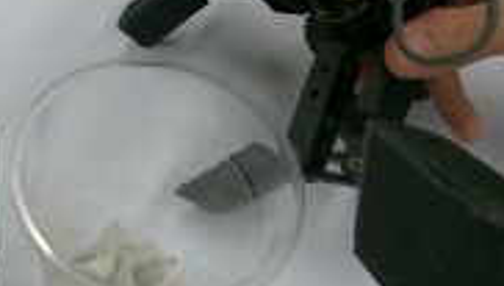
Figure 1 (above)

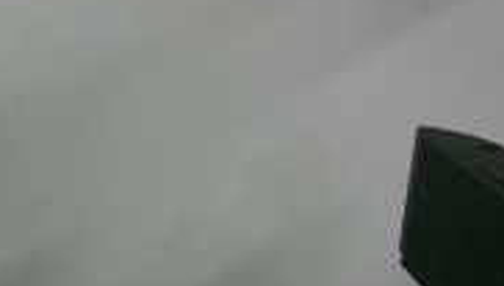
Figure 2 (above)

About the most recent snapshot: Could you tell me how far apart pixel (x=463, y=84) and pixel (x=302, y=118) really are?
About 4.8cm, straight-line.

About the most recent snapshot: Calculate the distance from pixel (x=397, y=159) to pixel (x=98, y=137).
Just about 7.2cm.

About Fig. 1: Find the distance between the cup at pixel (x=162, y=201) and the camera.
Looks like 21.8cm.

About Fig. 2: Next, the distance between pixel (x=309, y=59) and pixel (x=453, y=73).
approx 3.9cm

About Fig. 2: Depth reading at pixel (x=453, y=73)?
17.4cm.

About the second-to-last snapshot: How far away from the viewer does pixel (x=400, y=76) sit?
That's 21.1cm.

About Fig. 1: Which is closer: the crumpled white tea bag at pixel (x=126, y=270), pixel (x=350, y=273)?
The crumpled white tea bag at pixel (x=126, y=270), I think.

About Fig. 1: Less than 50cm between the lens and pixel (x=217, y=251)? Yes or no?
yes

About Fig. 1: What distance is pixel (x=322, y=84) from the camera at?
I'd estimate 22.4cm.

